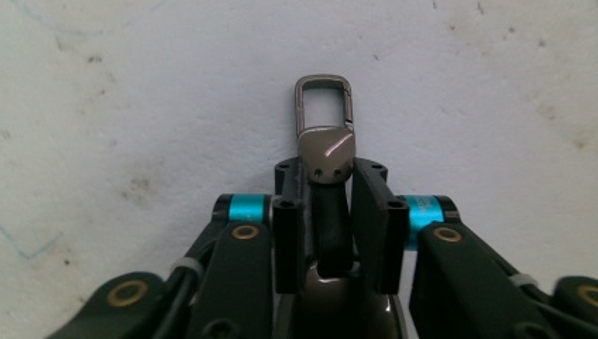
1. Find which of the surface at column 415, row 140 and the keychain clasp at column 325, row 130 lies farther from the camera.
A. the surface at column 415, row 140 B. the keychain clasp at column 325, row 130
A.
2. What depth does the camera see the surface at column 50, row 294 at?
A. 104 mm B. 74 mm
A.
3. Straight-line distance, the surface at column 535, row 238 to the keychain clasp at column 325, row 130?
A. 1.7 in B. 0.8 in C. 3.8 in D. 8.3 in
C.
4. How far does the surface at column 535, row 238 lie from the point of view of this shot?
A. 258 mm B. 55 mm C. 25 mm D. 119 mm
D.
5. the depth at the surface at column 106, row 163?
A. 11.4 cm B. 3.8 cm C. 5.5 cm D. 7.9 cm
A.
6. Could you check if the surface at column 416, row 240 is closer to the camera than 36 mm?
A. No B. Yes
A.
